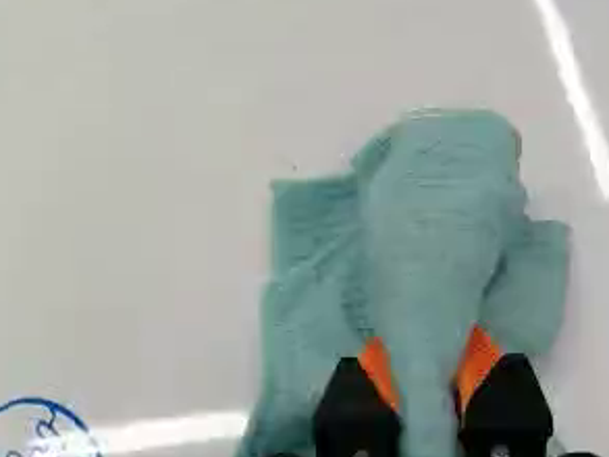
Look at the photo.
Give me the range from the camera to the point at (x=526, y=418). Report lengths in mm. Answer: 120 mm
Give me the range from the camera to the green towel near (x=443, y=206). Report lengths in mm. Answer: 184 mm
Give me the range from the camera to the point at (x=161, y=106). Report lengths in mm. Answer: 352 mm
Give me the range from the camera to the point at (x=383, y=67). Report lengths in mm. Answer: 331 mm
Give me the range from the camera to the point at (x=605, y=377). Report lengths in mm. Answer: 200 mm
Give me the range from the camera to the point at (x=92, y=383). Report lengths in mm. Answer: 263 mm
